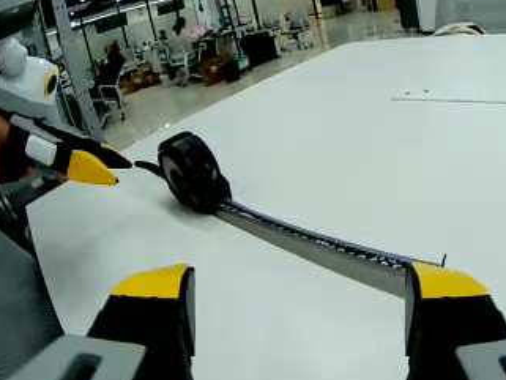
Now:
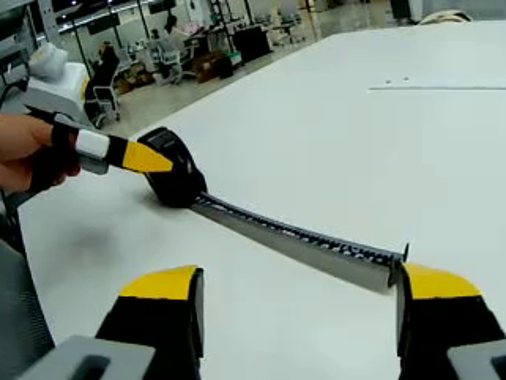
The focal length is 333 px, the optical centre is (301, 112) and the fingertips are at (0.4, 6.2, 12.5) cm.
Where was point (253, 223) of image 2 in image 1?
[282, 231]
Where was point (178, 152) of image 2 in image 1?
[205, 158]
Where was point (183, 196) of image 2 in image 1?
[207, 202]
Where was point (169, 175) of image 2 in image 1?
[193, 181]
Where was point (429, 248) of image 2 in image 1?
[458, 256]
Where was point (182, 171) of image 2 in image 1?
[207, 177]
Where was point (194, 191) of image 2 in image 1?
[218, 198]
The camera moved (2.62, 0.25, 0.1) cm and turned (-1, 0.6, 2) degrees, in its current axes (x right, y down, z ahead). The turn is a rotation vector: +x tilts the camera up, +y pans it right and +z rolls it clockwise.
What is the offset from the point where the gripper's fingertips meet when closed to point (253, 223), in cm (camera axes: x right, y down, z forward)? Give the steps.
Match in image 1: (282, 231)
Lens distortion: small
Corrected for the turn = (282, 231) rotated by (1, -0.6, -2) degrees = (283, 225)
Parallax in x = 283 − 253 = 30 px
Pixels from centre = 283 − 301 = -18 px
Depth = (focal length × move right − pixels from centre × move ahead) ÷ parallax = (333 × 2.62 − (-18) × 0.1) ÷ 30 = (872.46 − (-1.8)) ÷ 30 = 874.26 ÷ 30 = 29.1 cm
Right of the camera ≈ -4.4 cm
Down from the camera ≈ 10.1 cm
Offset = (right, down, depth) − fingertips = (-4.4, 10.1, 29.1) − (0.4, 6.2, 12.5) = (-4.8, 3.9, 16.6) cm
Would the fingertips close on that exact spot? no
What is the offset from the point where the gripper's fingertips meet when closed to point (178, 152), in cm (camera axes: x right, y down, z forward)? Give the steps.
Match in image 1: (205, 158)
Lens distortion: too large to triangulate
Depth by eye ≈ 35.4 cm
Right of the camera ≈ -13.7 cm
Down from the camera ≈ 4.4 cm
Offset = (right, down, depth) − fingertips = (-13.7, 4.4, 35.4) − (0.4, 6.2, 12.5) = (-14.1, -1.8, 22.9) cm
Would the fingertips close on that exact spot? no
